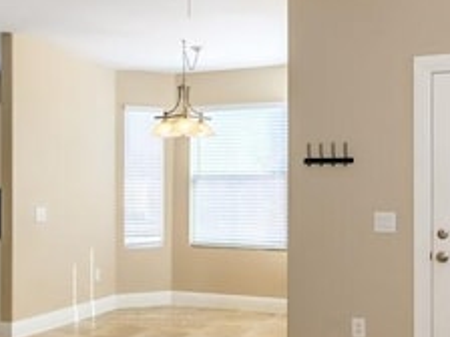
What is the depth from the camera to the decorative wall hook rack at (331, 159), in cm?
383.8
